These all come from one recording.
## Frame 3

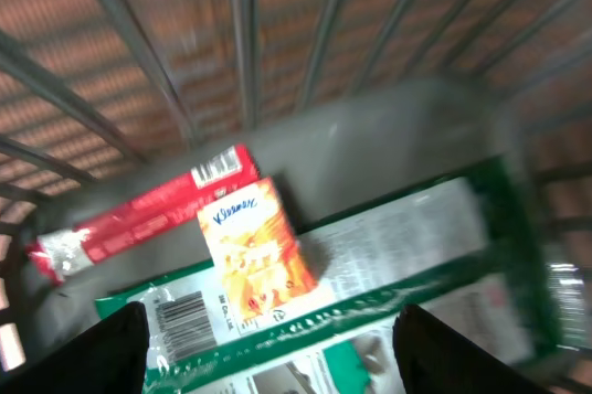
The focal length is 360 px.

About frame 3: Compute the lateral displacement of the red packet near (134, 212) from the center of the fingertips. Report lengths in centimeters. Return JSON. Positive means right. {"right_cm": -8.7}
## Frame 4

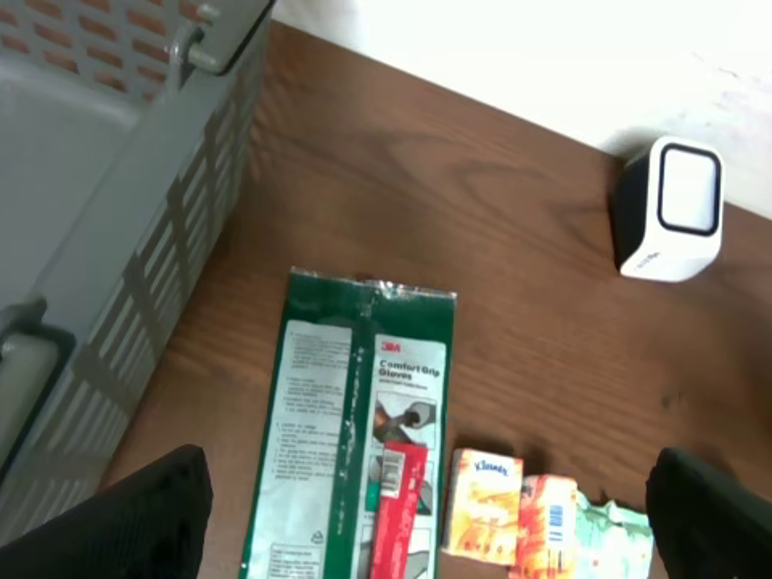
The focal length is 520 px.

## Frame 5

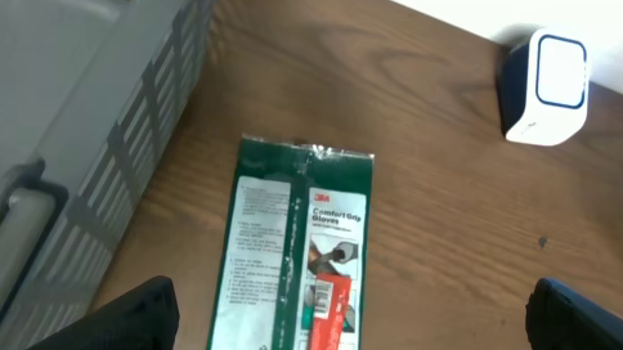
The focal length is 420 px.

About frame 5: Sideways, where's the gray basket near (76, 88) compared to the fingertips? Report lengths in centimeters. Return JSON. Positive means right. {"right_cm": -13.4}
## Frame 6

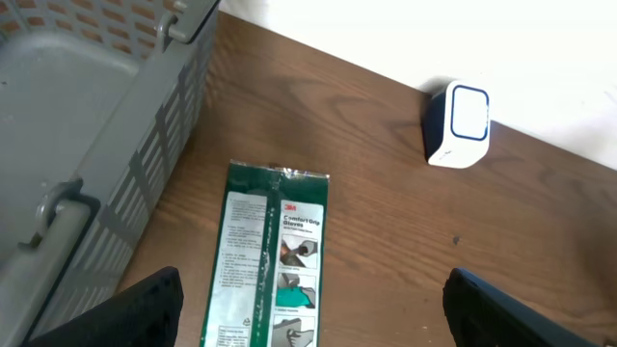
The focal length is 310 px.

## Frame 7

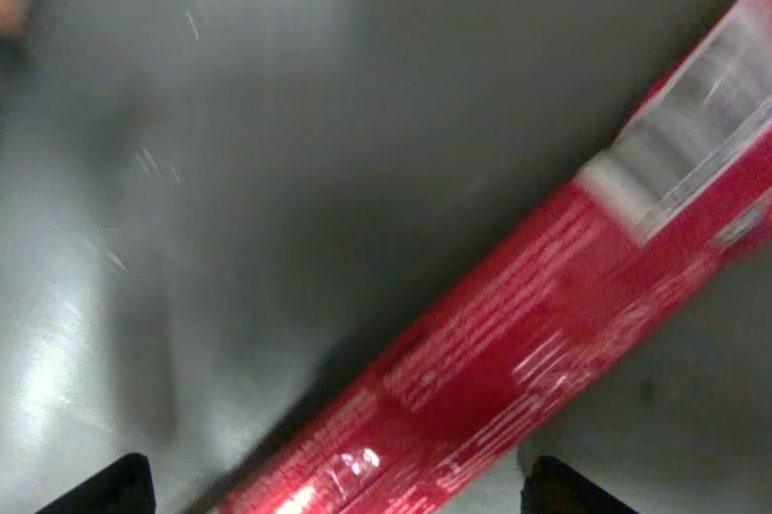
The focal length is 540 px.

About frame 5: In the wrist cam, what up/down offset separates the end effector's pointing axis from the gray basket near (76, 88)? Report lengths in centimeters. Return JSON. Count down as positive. {"down_cm": -1.1}
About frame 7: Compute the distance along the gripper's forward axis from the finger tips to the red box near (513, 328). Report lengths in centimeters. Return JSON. {"value_cm": 0.6}
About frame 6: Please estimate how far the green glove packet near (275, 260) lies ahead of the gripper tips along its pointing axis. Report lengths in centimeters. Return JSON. {"value_cm": 24.2}
